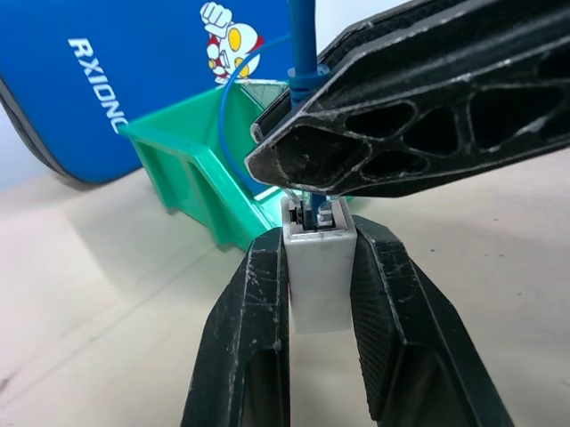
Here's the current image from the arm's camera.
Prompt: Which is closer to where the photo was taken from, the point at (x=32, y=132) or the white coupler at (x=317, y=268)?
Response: the white coupler at (x=317, y=268)

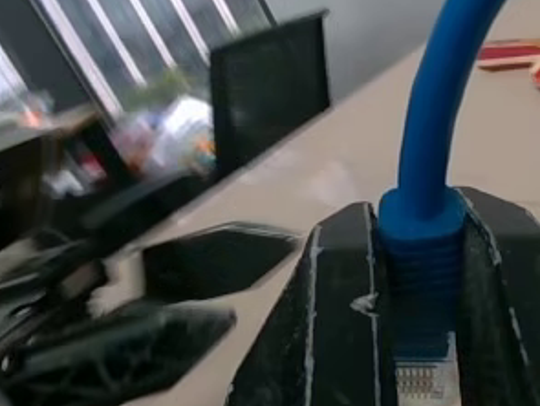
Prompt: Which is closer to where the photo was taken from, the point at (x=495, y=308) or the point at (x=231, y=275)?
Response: the point at (x=495, y=308)

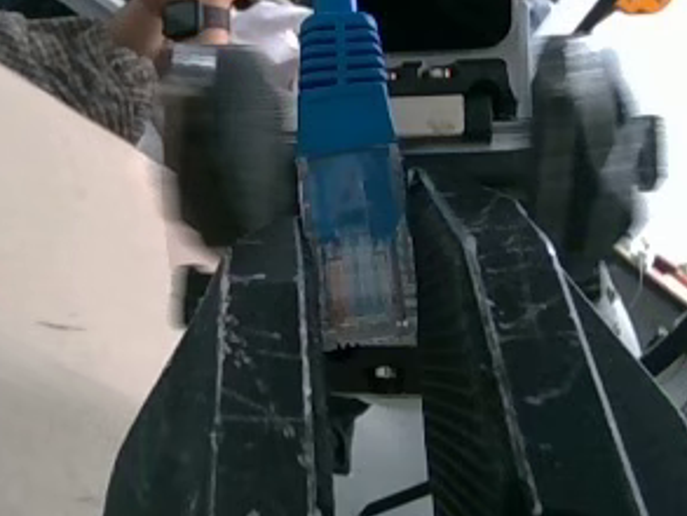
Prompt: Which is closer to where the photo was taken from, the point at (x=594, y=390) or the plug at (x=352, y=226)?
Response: the point at (x=594, y=390)

